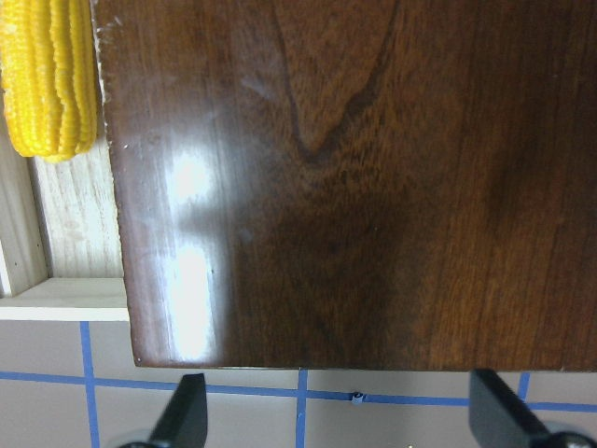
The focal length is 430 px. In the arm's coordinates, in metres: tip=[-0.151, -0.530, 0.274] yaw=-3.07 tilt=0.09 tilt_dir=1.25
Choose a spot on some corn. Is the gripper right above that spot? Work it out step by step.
Corn: pixel (47, 46)
Spot straight below the gripper: (330, 310)
Gap right in the picture ≈ -0.190 m
Gap up in the picture ≈ 0.153 m
Picture right, in the arm's axes = (cos(yaw), sin(yaw)) = (cos(-3.07), sin(-3.07)) = (-0.997, -0.072)
Picture up, in the arm's axes = (-sin(yaw), cos(yaw)) = (0.072, -0.997)
Move = gap right · picture right + gap up · picture up = -0.190 · (-0.997, -0.072) + 0.153 · (0.072, -0.997) = (0.200, -0.139) m
Goal = tip + move = (-0.151, -0.530) + (0.200, -0.139) = (0.049, -0.669) m
Distance to move = √(0.200² + (-0.139)²) = 0.244 m
Lined up (within 0.02 m)? 0.244 ≥ 0.02, so no
